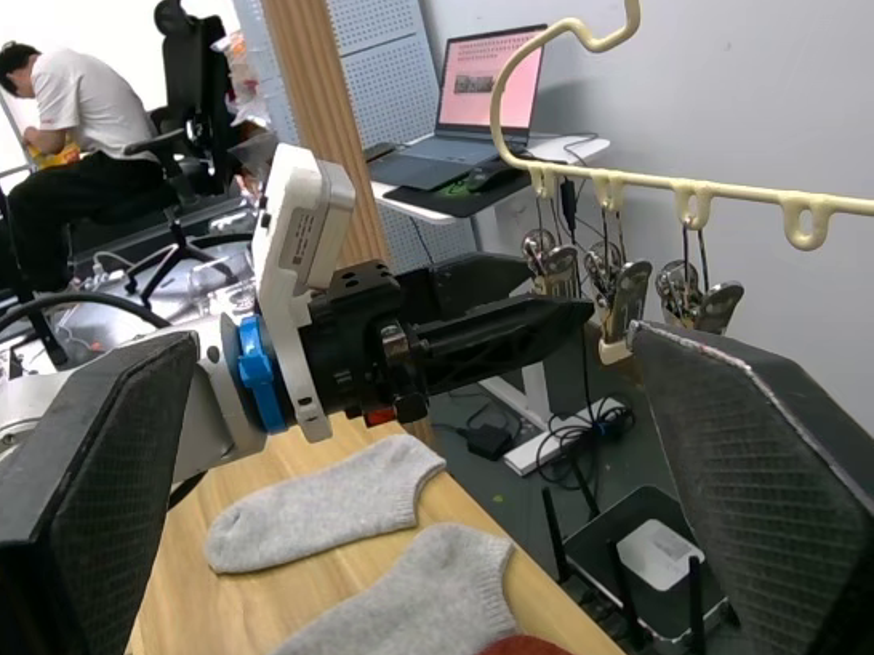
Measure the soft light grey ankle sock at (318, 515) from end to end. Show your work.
Actual size ≈ 19.2 cm
Edges: (208, 561), (444, 464)
Size in the image = sqrt((444 - 208)^2 + (561 - 464)^2) = 255 px
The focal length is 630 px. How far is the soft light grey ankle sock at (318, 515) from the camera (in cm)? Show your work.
Distance = focal length * actual size / size in the image = 630 * 19.2 / 255 = 47.4 cm
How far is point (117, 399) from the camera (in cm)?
7.6
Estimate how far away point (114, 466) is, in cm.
7.1
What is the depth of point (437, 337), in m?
0.24
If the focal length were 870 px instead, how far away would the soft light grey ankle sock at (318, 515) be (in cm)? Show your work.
Distance = focal length * actual size / size in the image = 870 * 19.2 / 255 = 65.5 cm
